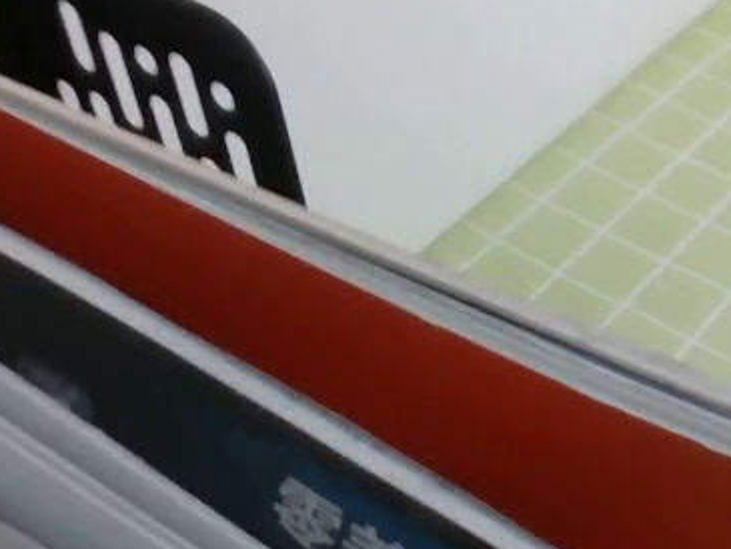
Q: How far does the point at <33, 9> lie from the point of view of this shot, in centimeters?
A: 33.3 cm
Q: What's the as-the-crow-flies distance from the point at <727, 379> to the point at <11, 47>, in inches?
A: 17.0 in
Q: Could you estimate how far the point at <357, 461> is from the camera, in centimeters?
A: 15.7 cm
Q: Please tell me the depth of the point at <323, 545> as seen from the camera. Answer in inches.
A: 6.6 in
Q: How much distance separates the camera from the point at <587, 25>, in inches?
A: 28.8 in
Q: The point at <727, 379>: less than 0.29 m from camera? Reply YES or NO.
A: NO
